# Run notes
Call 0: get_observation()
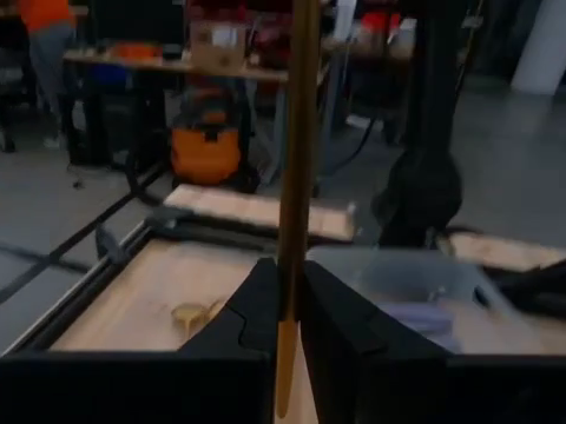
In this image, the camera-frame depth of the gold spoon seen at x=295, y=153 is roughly 0.08m.
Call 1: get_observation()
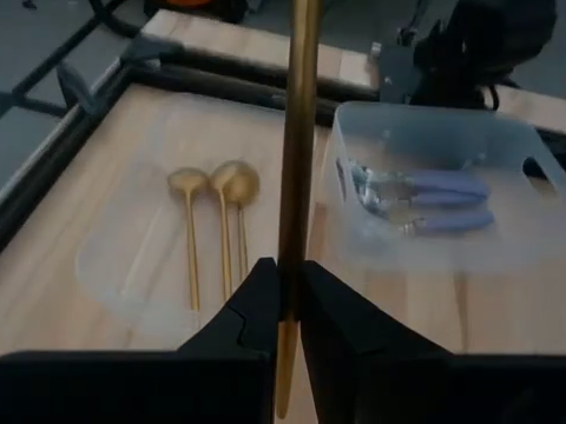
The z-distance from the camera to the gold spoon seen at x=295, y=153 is 0.08m.
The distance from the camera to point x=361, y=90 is 0.50m.
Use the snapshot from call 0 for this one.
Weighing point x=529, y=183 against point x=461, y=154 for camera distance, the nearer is point x=529, y=183.
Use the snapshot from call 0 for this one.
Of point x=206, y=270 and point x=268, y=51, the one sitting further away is point x=268, y=51.
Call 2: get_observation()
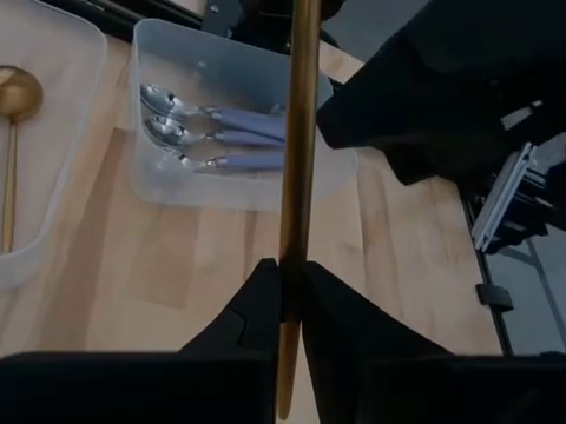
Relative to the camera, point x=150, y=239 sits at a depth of 0.31m.
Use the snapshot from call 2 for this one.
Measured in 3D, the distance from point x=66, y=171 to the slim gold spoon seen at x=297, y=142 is 0.27m.
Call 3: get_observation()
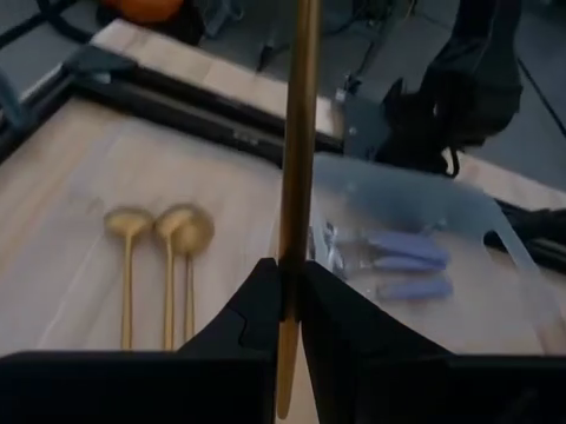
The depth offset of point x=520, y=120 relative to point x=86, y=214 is 2.69m.
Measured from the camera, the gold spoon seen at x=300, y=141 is 0.09m away.
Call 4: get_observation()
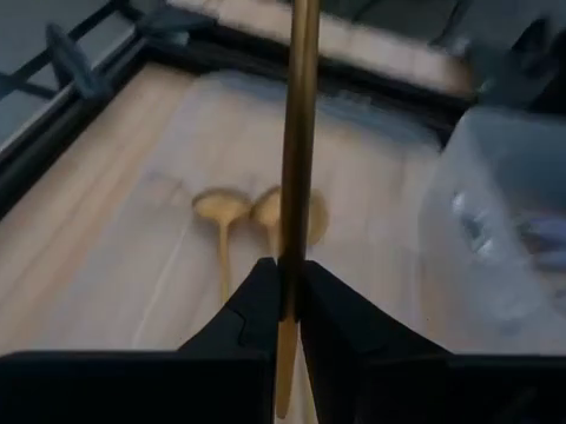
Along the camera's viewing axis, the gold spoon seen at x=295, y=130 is 0.08m out.
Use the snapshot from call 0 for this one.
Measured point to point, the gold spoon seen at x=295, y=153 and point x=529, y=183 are 3.64m apart.
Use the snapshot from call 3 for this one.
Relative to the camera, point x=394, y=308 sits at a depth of 0.35m.
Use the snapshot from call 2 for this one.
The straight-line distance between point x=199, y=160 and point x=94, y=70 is 0.13m.
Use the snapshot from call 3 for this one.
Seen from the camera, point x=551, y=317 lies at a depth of 0.42m.
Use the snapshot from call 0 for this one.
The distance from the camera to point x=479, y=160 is 3.51m.
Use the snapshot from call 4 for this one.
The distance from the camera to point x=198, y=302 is 0.21m.
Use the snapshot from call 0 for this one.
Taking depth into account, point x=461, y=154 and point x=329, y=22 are 2.10m apart.
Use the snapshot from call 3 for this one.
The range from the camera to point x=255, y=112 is 0.45m.
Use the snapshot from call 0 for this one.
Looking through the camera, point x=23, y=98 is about 3.36m away.
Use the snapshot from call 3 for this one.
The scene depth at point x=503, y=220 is 0.36m.
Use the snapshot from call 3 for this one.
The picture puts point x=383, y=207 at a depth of 0.41m.
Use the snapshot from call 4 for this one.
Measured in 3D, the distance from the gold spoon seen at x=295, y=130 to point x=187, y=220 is 0.17m.
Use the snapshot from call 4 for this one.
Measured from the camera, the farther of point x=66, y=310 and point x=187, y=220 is point x=187, y=220.
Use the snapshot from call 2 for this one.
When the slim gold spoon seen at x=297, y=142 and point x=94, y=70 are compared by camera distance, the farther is point x=94, y=70.
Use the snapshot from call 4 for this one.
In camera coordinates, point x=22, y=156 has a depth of 0.23m.
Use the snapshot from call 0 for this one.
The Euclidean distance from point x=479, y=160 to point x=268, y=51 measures 2.16m.
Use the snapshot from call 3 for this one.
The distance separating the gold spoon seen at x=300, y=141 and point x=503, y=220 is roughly 0.34m.
